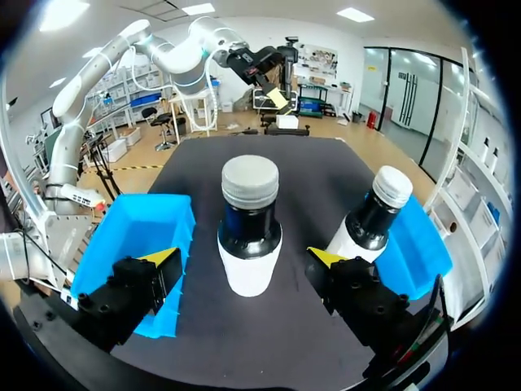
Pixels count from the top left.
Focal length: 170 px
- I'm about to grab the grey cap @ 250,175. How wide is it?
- 3.7 centimeters
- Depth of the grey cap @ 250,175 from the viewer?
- 11.2 centimeters
